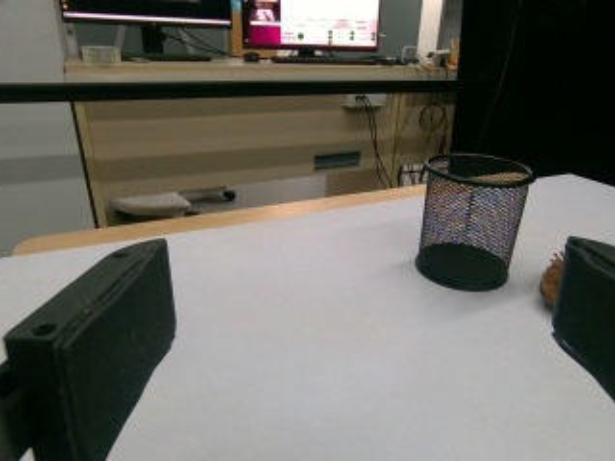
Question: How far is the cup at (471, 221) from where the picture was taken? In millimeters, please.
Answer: 326 millimeters

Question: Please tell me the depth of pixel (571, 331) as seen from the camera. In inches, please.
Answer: 3.3 inches

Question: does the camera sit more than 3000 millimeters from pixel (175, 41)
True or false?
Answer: False

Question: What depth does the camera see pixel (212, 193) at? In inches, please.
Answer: 91.2 inches

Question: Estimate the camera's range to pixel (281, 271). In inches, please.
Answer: 14.8 inches

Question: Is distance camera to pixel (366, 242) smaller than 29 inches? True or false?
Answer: True

